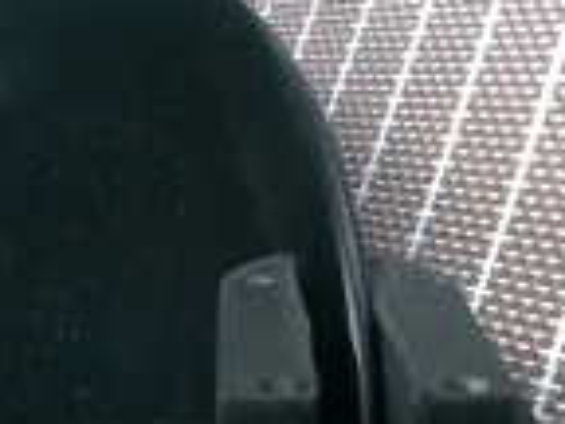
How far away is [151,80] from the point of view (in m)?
0.164

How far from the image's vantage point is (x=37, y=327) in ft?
0.570

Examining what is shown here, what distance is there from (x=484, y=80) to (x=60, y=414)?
0.323 feet

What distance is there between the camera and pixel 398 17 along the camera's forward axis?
144 millimetres

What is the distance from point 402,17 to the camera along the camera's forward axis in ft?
0.468

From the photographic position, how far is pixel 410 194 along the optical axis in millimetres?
126

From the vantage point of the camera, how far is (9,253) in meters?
0.187

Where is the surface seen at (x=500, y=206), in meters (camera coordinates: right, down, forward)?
(0.030, -0.001, 0.117)

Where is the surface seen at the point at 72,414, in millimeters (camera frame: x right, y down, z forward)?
(-40, 38, 158)

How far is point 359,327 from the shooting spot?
9.1cm

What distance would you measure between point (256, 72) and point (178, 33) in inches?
1.18

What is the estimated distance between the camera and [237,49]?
135 mm

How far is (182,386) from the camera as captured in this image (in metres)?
0.129

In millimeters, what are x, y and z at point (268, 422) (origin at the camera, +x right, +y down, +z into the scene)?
(-1, 18, 72)
